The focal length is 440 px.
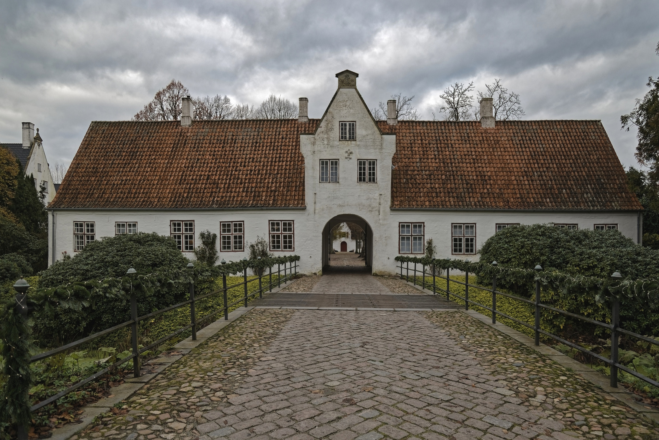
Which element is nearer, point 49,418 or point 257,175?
point 49,418

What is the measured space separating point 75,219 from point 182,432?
965 inches

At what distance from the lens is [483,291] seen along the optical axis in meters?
16.4

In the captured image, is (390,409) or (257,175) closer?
(390,409)

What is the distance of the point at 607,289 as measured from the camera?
5301 mm

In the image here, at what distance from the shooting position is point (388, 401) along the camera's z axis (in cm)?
478

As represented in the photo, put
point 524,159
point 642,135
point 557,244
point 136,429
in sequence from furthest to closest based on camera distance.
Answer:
point 524,159
point 642,135
point 557,244
point 136,429

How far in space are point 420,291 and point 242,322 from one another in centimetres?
794

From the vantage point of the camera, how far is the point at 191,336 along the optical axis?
7.88 metres

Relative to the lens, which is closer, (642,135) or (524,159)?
(642,135)

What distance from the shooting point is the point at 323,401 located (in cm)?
477

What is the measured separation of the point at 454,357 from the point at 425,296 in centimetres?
770

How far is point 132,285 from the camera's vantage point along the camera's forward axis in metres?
5.84

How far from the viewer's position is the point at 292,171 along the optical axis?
24.8 meters

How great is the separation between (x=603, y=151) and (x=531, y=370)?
24436 mm

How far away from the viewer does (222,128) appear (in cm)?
2750

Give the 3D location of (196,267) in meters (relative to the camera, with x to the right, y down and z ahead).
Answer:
(-2.85, 1.01, 9.37)

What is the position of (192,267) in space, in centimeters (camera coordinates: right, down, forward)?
(-255, 89, 812)

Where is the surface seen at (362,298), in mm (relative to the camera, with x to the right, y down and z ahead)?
(1032, 2437, 13617)

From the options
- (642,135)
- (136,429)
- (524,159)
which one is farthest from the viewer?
(524,159)

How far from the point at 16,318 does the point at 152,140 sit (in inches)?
1010

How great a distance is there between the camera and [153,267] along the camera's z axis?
42.2ft

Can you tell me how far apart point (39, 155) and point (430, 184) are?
44925mm
